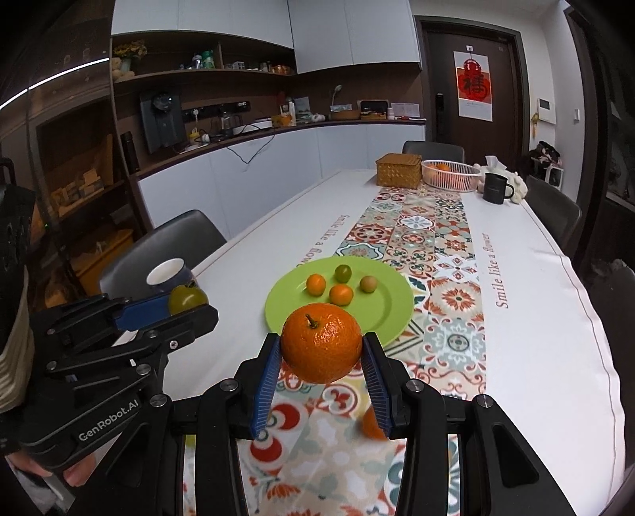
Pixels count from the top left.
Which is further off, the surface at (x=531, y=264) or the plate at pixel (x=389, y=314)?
The surface at (x=531, y=264)
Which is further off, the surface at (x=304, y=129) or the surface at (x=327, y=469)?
The surface at (x=304, y=129)
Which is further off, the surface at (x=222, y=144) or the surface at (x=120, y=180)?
The surface at (x=222, y=144)
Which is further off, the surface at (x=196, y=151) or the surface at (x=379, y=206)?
The surface at (x=196, y=151)
